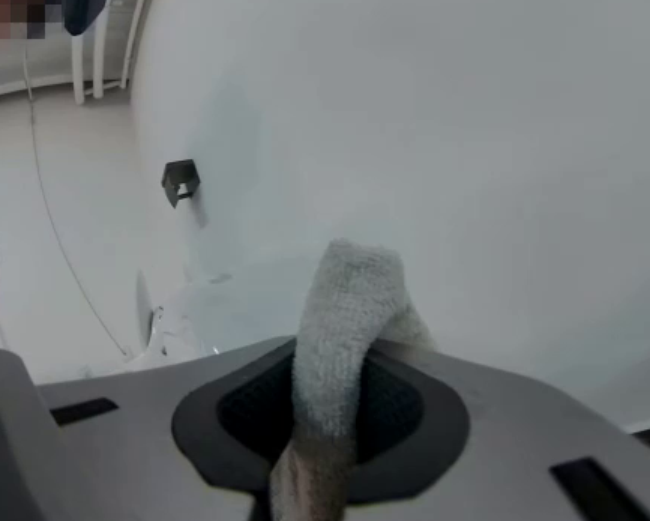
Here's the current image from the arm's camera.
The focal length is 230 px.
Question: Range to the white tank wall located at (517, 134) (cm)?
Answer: 20.5

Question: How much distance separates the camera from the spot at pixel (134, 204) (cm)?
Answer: 159.6

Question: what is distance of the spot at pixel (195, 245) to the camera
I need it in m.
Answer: 1.063

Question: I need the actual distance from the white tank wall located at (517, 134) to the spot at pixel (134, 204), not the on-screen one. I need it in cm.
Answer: 239.8

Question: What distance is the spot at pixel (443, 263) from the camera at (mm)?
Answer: 333

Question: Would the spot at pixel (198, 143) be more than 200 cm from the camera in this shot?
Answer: no

